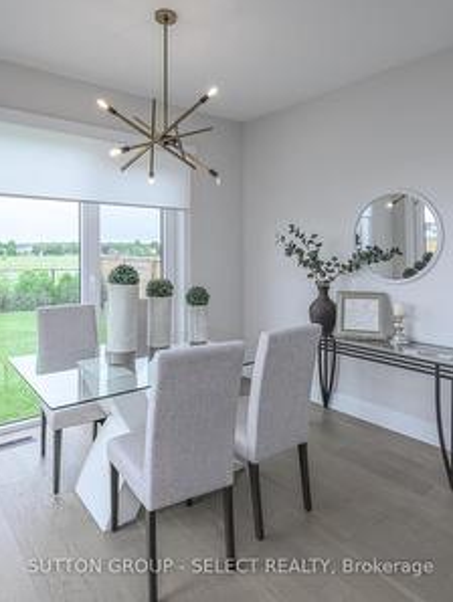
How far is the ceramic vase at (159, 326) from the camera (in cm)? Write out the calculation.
Endpoints: (159, 297), (159, 349)
True size ≈ 30.1 cm
Size in the image = 349 - 297 = 52 px
Focal length ≈ 420 px
Depth = focal length × true size / size in the image = 420 × 30.1 / 52 = 243.1 cm
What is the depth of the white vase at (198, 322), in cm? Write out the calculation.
Endpoints: (197, 306), (198, 344)
True size ≈ 22.8 cm
Size in the image = √((198 - 197)² + (344 - 306)²) = 38 px
Depth = focal length × true size / size in the image = 420 × 22.8 / 38 = 252.0 cm
